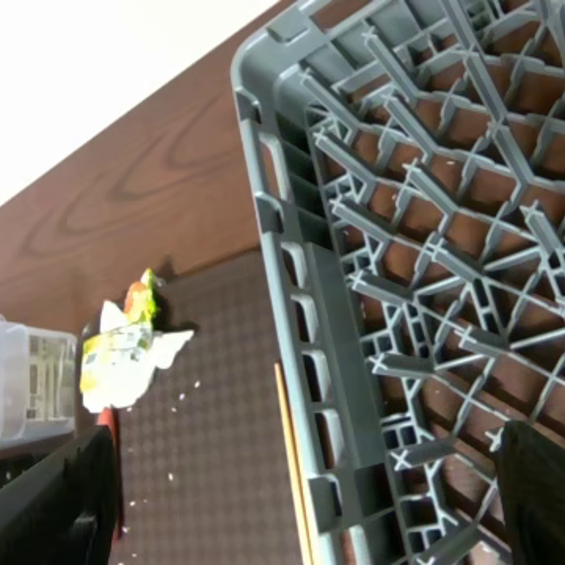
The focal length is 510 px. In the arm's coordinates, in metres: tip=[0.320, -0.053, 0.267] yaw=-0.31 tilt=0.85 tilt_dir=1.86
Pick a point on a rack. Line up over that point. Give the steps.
Rack: at (446, 314)
Where the gripper would land: (546, 425)
Gap right in the image ≈ -0.055 m
Gap up in the image ≈ 0.071 m
Image right, in the arm's axes = (cos(yaw), sin(yaw)) = (cos(-0.31), sin(-0.31)) = (0.952, -0.305)
Image up, in the arm's axes = (-sin(yaw), cos(yaw)) = (0.305, 0.952)
Move = gap right · image right + gap up · image up = -0.055 · (0.952, -0.305) + 0.071 · (0.305, 0.952) = (-0.031, 0.084) m
New position = tip + move = (0.320, -0.053) + (-0.031, 0.084) = (0.289, 0.031) m
Length of the move = √((-0.031)² + 0.084²) = 0.090 m
Lined up before the move (within 0.02 m)? 0.090 ≥ 0.02, so no
